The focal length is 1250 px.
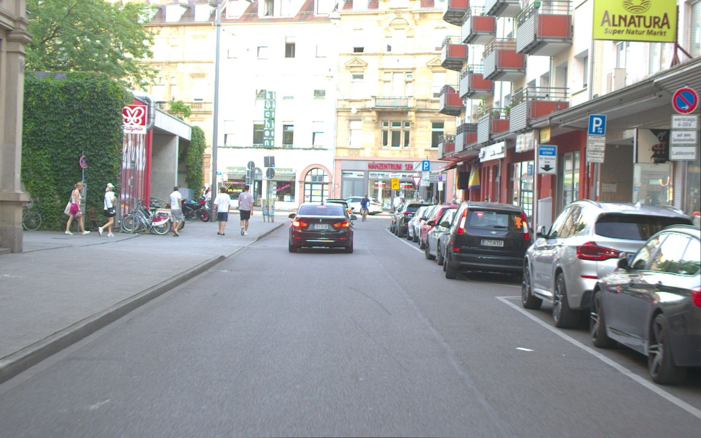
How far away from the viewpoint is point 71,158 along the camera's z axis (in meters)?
43.4

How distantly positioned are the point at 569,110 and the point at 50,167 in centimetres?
1810

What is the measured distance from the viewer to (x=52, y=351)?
1171 cm

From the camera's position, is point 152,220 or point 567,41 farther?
point 152,220

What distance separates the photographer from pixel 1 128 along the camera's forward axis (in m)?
25.4

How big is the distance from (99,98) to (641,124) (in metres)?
19.3

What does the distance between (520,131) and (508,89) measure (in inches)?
629

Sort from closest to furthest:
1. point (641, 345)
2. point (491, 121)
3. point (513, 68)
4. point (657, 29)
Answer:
point (641, 345) → point (657, 29) → point (513, 68) → point (491, 121)

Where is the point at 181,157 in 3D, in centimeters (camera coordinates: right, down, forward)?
(-823, -281, 6192)

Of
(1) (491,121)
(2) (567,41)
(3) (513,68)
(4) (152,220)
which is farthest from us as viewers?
(1) (491,121)

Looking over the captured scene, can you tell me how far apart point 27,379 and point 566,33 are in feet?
107

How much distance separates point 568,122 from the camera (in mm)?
37645

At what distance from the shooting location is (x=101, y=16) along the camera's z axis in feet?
181

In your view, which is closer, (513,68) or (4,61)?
(4,61)

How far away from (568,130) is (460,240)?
631 inches

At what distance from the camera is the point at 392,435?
820 cm

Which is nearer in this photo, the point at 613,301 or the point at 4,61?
the point at 613,301

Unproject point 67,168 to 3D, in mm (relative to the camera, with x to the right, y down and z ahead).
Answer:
(-9755, -1610, 43430)

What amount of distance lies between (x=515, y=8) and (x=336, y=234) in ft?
71.1

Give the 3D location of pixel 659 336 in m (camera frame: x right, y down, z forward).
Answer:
(2.84, 1.10, 11.41)

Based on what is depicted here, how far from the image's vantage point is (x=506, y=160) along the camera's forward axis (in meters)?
59.6

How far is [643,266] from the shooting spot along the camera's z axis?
42.1ft

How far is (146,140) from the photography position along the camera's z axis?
4946cm
